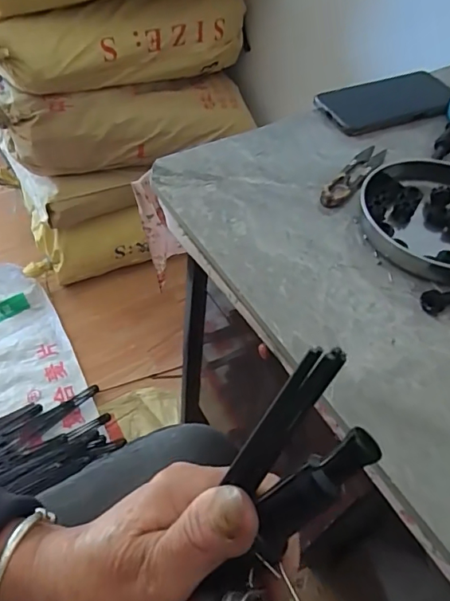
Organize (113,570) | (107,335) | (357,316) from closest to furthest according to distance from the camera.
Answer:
1. (113,570)
2. (357,316)
3. (107,335)

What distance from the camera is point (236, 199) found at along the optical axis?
469 millimetres

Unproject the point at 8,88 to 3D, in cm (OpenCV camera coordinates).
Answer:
(-50.4, -49.4, 107.9)

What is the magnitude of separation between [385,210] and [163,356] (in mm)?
890

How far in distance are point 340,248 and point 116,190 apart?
92.9cm

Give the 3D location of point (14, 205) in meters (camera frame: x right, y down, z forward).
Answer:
(-0.703, -0.319, 1.576)

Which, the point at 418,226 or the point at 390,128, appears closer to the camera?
the point at 418,226

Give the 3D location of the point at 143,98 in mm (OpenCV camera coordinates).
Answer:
(-204, -508, 1190)

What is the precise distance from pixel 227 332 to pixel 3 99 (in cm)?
86.8

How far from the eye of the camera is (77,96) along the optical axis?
1071 mm

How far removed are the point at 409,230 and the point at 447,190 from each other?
0.176 ft

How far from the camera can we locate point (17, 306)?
4.321 ft

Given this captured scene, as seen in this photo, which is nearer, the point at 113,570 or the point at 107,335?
the point at 113,570

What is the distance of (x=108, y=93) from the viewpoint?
3.696ft

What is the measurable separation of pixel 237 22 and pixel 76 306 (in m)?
0.88

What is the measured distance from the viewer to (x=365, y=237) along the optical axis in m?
0.46

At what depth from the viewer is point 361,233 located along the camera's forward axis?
458 millimetres

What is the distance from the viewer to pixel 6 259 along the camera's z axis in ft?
4.69

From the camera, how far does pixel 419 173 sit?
0.49 metres

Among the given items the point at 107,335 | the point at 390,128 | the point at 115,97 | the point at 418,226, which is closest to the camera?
the point at 418,226

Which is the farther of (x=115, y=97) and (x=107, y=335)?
(x=107, y=335)

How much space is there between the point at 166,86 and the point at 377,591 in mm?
1210

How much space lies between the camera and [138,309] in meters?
1.39
